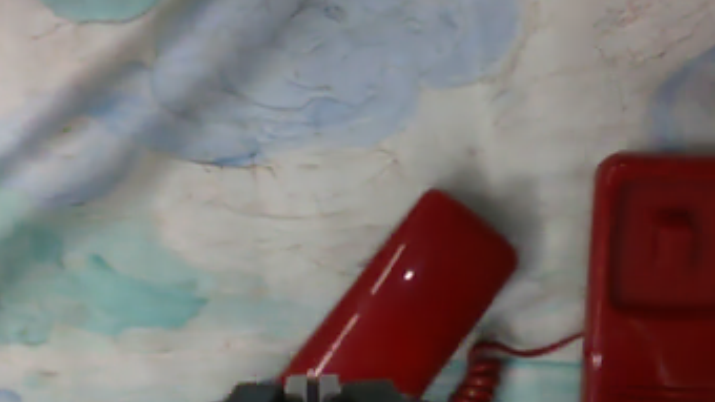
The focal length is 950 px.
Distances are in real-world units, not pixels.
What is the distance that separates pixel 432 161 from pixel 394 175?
17 mm

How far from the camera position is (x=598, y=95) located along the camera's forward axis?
384mm

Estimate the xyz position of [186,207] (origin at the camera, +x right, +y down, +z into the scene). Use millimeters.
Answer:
(-71, 3, 391)

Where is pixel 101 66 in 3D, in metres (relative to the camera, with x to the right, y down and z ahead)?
(-0.103, -0.054, 0.379)

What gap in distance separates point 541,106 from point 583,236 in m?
0.056

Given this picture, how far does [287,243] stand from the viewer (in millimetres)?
393

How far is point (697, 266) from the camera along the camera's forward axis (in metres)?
0.348

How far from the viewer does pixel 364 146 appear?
0.386 meters

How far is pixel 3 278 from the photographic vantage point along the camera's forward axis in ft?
1.269

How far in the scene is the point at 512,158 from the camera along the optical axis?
0.388 m

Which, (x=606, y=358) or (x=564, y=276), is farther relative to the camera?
(x=564, y=276)

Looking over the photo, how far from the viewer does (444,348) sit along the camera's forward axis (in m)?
0.369

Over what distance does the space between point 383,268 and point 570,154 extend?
0.091 meters

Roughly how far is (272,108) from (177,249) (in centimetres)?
7.1

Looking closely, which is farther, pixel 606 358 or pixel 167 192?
pixel 167 192

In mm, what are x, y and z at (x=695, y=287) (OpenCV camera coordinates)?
(121, 31, 350)

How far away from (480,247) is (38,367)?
191mm

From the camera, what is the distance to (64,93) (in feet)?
1.251

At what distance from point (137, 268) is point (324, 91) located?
107 millimetres

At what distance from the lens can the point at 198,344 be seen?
1.314 ft

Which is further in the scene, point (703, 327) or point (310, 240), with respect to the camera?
point (310, 240)
